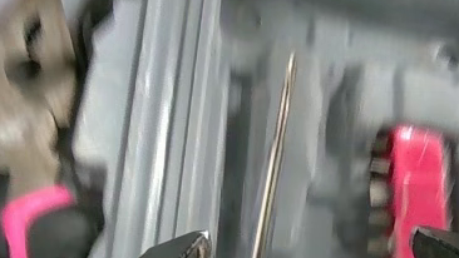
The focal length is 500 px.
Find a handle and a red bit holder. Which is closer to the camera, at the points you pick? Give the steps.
Handle: at (53, 233), depth ≈ 11.9 cm
Red bit holder: at (409, 168), depth ≈ 14.1 cm
Depths: 11.9 < 14.1
Closer: handle
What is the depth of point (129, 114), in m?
0.131
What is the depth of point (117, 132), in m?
0.132
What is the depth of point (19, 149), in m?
0.126
